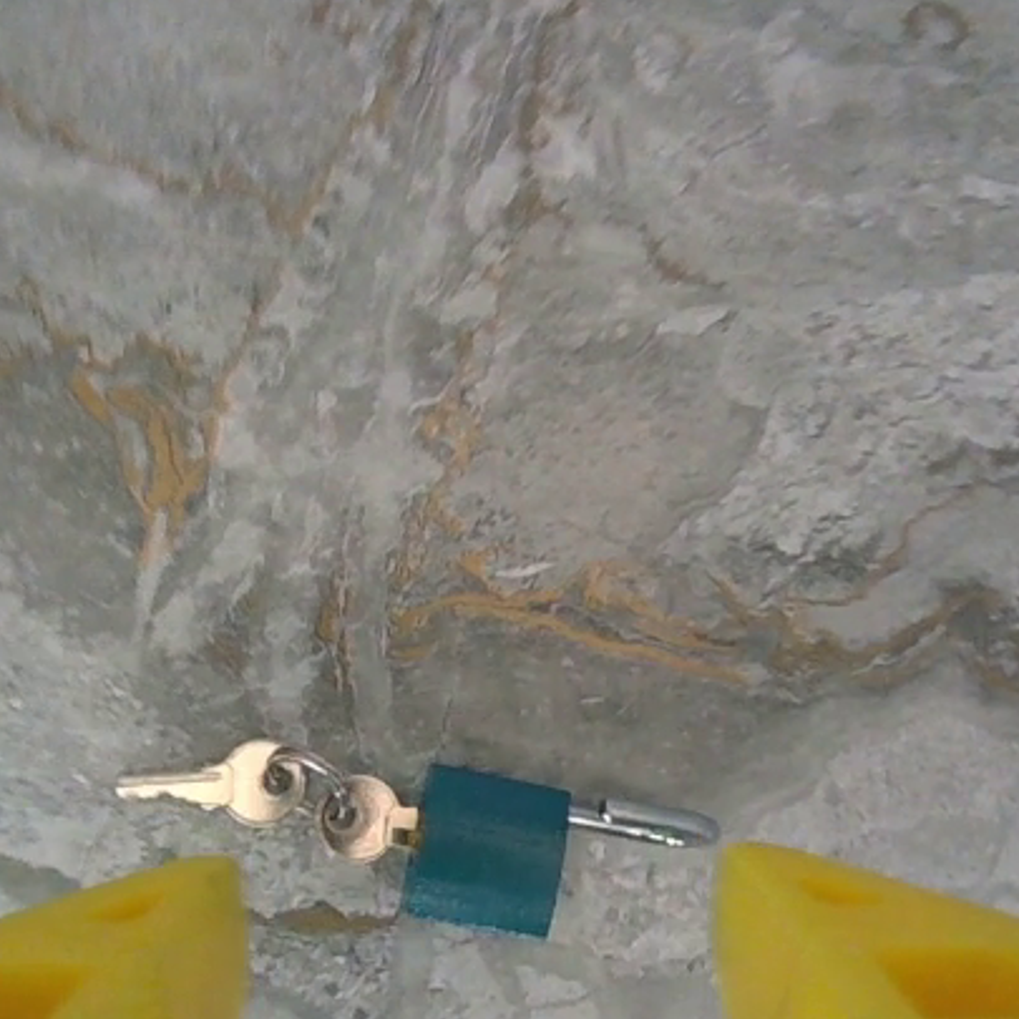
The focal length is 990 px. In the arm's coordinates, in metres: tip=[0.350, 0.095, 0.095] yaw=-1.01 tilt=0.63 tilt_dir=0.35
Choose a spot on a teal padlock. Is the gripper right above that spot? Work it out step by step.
Teal padlock: pixel (484, 849)
Where the gripper would land: (417, 808)
Gap right in the image: about 0.011 m
Gap up in the image: about -0.007 m
Image right, in the arm's axes = (cos(yaw), sin(yaw)) = (cos(-1.01), sin(-1.01)) = (0.532, -0.847)
Image up, in the arm's axes = (-sin(yaw), cos(yaw)) = (0.847, 0.532)
Move = gap right * image right + gap up * image up = 0.011 * (0.532, -0.847) + (-0.007) * (0.847, 0.532) = (0.000, -0.013) m
Target = tip + move = (0.350, 0.095) + (0.000, -0.013) = (0.350, 0.082) m
Length of the move = sqrt(0.000^2 + (-0.013)^2) = 0.013 m
Lined up (within 0.02 m)? 0.013 < 0.02, so yes
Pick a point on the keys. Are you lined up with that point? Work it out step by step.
Keys: pixel (235, 783)
Where the gripper would land: (417, 808)
Gap right in the image: about -0.030 m
Gap up in the image: about 0.003 m
Image right, in the arm's axes = (cos(yaw), sin(yaw)) = (cos(-1.01), sin(-1.01)) = (0.532, -0.847)
Image up, in the arm's axes = (-sin(yaw), cos(yaw)) = (0.847, 0.532)
Move = gap right * image right + gap up * image up = -0.030 * (0.532, -0.847) + 0.003 * (0.847, 0.532) = (-0.013, 0.027) m
Target = tip + move = (0.350, 0.095) + (-0.013, 0.027) = (0.337, 0.122) m
Length of the move = sqrt((-0.013)^2 + 0.027^2) = 0.030 m
Lined up (within 0.02 m)? 0.030 >= 0.02, so no
